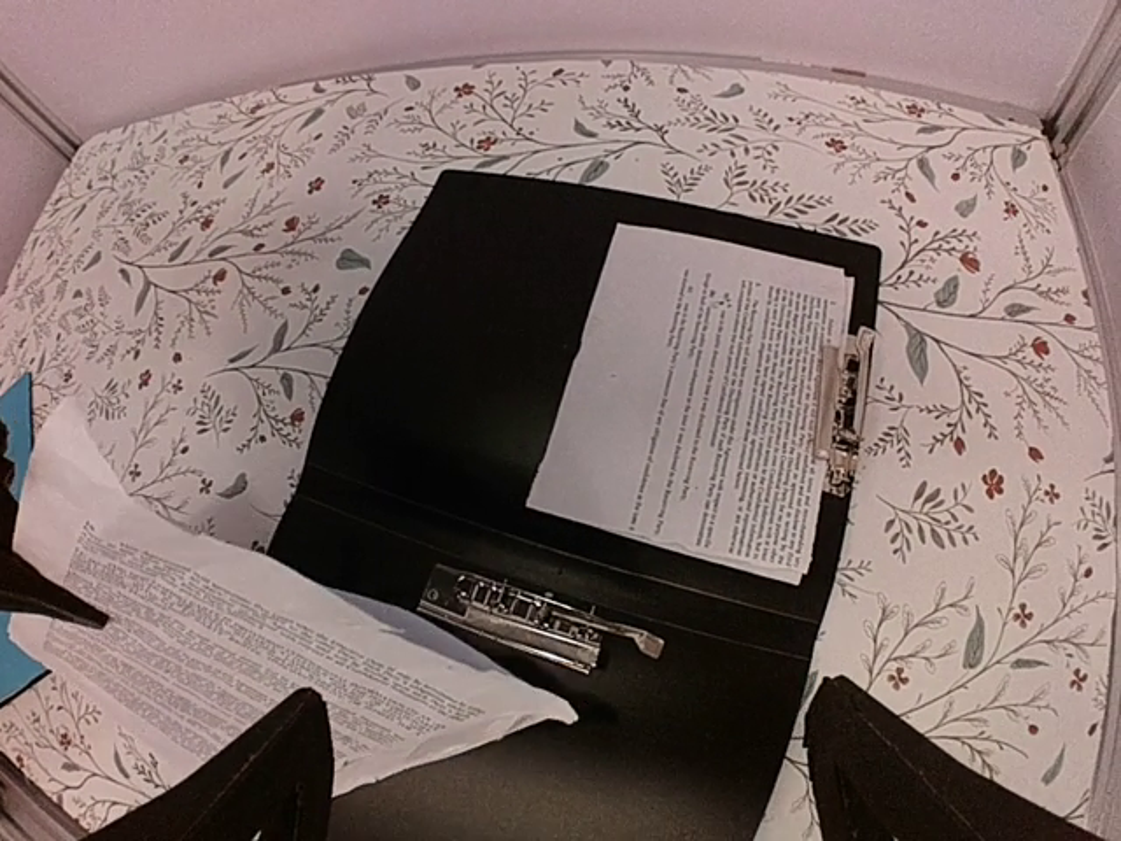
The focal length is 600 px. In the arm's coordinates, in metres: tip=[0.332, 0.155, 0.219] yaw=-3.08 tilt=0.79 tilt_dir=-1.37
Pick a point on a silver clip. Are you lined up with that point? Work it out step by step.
Silver clip: pixel (515, 617)
Going straight down, the gripper lands at: (630, 656)
Gap right in the picture ≈ -0.058 m
Gap up in the picture ≈ 0.022 m
Picture right, in the arm's axes = (cos(yaw), sin(yaw)) = (cos(-3.08), sin(-3.08)) = (-0.998, -0.062)
Picture up, in the arm's axes = (-sin(yaw), cos(yaw)) = (0.062, -0.998)
Move = gap right × picture right + gap up × picture up = -0.058 × (-0.998, -0.062) + 0.022 × (0.062, -0.998) = (0.059, -0.018) m
New position = tip + move = (0.332, 0.155) + (0.059, -0.018) = (0.391, 0.137) m
Length of the move = √(0.059² + (-0.018)²) = 0.062 m
Lined up (within 0.02 m)? 0.062 ≥ 0.02, so no
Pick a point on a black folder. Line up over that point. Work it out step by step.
Black folder: pixel (442, 402)
Going straight down, the gripper lands at: (630, 656)
Gap right in the picture ≈ -0.102 m
Gap up in the picture ≈ 0.145 m
Picture right, in the arm's axes = (cos(yaw), sin(yaw)) = (cos(-3.08), sin(-3.08)) = (-0.998, -0.062)
Picture up, in the arm's axes = (-sin(yaw), cos(yaw)) = (0.062, -0.998)
Move = gap right × picture right + gap up × picture up = -0.102 × (-0.998, -0.062) + 0.145 × (0.062, -0.998) = (0.111, -0.138) m
New position = tip + move = (0.332, 0.155) + (0.111, -0.138) = (0.443, 0.017) m
Length of the move = √(0.111² + (-0.138)²) = 0.177 m
Lined up already (within 0.02 m)? 0.177 ≥ 0.02, so no
